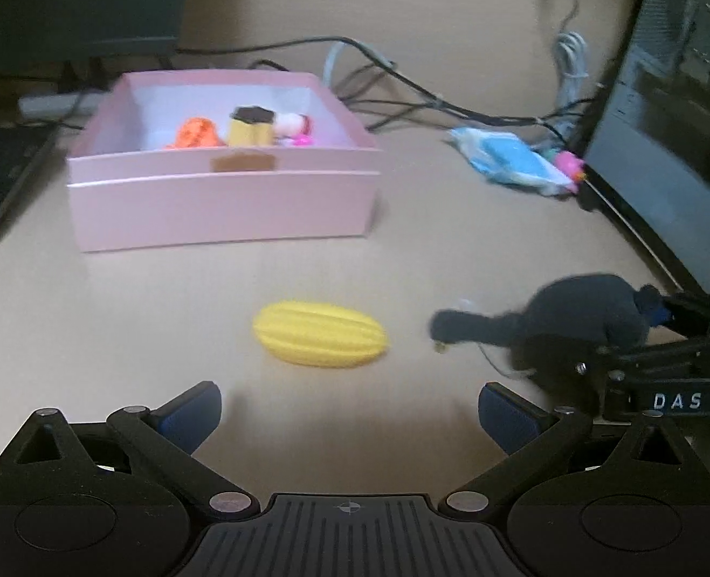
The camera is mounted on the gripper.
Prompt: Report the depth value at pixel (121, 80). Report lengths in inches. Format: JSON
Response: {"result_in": 11.3}

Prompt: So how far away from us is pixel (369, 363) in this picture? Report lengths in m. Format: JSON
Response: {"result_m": 0.209}

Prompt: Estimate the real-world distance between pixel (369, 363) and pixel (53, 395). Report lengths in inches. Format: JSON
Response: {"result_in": 6.4}

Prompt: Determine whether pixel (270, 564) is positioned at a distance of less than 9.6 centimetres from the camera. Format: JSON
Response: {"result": true}

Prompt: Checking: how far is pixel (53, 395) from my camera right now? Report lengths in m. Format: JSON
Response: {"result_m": 0.149}

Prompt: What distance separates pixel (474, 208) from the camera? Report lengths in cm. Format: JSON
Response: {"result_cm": 36.2}

